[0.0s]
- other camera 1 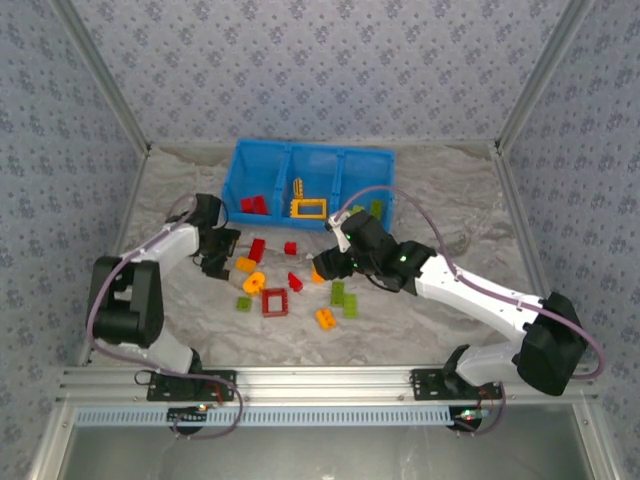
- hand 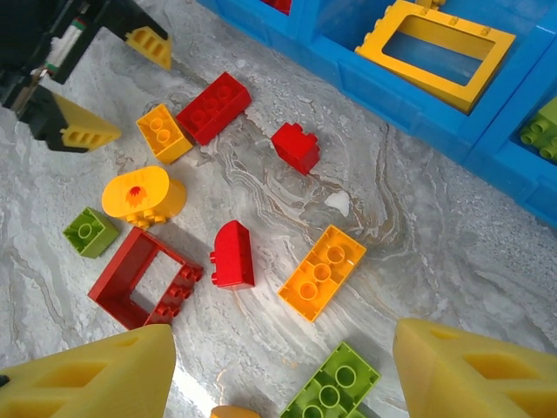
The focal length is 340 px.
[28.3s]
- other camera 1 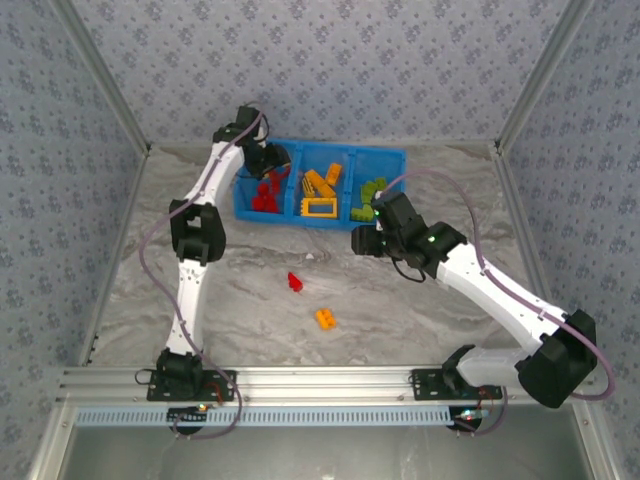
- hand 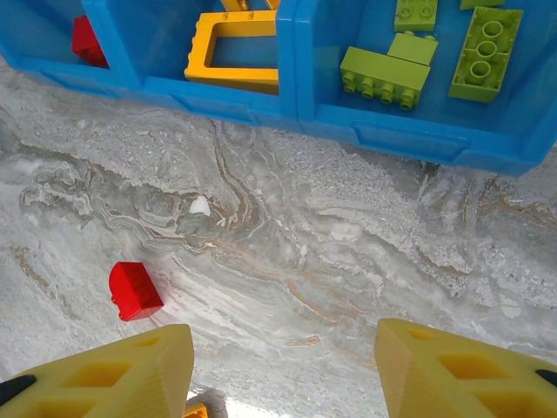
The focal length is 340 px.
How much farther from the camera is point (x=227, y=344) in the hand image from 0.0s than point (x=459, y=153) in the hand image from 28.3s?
4.2cm.
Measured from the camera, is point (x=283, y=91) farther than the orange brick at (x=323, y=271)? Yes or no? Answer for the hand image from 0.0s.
Yes.
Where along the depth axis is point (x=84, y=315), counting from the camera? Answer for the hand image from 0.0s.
29.2cm.
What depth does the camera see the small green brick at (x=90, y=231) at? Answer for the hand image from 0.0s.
29.8cm.
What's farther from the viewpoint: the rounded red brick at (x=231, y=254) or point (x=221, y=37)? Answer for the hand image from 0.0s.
Point (x=221, y=37).
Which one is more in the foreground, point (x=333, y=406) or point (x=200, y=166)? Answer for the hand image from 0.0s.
Point (x=333, y=406).
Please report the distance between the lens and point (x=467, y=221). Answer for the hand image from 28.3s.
25.1cm.
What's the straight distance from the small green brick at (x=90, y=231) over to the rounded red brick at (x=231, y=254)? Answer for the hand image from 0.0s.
14.4cm.
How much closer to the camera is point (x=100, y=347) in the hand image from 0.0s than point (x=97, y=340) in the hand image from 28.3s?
24.1cm.
